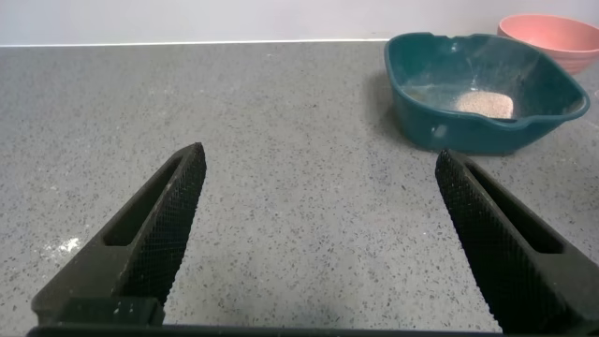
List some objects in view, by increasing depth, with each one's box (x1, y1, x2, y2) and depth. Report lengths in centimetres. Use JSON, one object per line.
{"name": "beige sponge", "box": [456, 91, 514, 119], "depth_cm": 42.3}
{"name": "teal plastic bowl", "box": [385, 33, 590, 154], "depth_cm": 46.8}
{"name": "pink bowl", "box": [498, 14, 599, 74], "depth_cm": 48.5}

